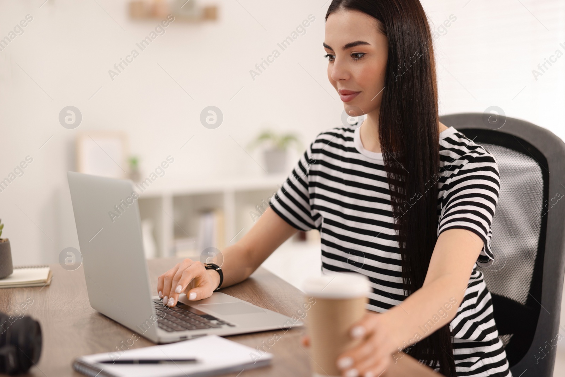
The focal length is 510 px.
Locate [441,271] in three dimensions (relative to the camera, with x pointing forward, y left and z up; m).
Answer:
(0.83, -0.26, -0.13)

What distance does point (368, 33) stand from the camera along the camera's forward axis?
3.68 ft

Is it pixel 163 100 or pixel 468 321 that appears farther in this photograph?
pixel 163 100

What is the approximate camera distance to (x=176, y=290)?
99cm

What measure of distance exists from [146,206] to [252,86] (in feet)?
3.40

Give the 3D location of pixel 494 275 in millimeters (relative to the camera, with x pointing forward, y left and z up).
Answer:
(1165, -481, -196)

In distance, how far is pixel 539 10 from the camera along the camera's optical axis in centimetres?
223

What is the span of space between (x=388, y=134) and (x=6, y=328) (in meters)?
0.83

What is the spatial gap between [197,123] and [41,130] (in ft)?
2.87

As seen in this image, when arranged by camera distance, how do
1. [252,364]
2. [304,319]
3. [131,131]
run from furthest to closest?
[131,131] → [304,319] → [252,364]

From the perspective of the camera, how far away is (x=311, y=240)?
3.38 m

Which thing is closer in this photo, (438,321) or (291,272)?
(438,321)

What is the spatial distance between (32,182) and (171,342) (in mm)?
2293

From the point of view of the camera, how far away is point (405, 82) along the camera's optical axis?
113 centimetres

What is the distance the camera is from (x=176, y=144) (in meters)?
3.11

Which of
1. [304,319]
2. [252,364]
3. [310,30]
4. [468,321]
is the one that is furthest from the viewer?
[310,30]

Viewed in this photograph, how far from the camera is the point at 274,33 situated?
335 cm

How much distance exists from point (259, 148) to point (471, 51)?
4.77ft

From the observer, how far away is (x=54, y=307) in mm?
995

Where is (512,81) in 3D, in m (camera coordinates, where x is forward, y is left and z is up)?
(2.35, -1.05, 0.49)

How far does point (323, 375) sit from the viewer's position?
0.57 meters

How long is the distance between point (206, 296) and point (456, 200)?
0.53 meters

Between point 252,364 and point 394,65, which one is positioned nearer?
point 252,364
